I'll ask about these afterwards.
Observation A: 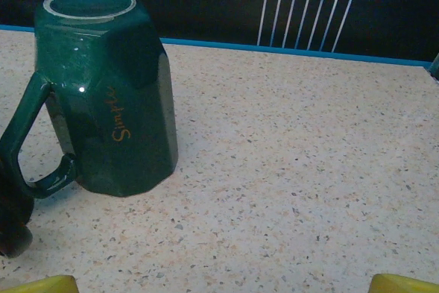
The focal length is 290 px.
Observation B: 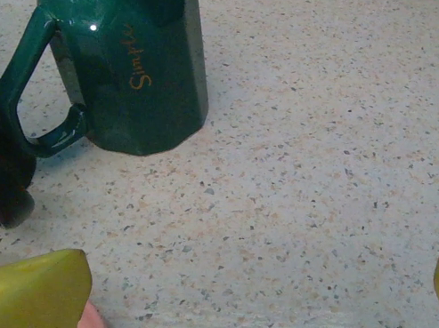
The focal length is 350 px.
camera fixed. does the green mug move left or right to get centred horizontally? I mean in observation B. right
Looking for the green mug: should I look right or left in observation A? left
